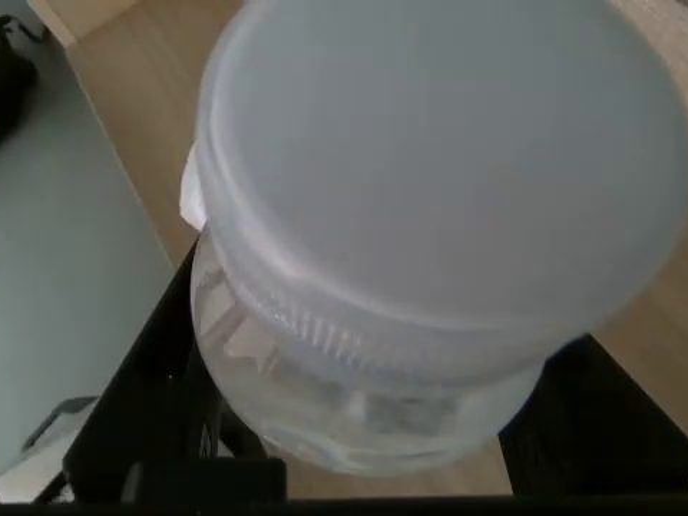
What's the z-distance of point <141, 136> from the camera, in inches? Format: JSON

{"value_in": 23.8}

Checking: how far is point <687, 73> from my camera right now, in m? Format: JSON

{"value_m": 0.378}

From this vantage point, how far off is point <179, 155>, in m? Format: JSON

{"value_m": 0.580}

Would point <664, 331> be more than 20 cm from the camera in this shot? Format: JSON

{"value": true}

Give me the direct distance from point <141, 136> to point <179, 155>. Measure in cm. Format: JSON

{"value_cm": 7.3}

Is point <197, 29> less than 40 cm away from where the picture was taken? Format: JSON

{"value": false}

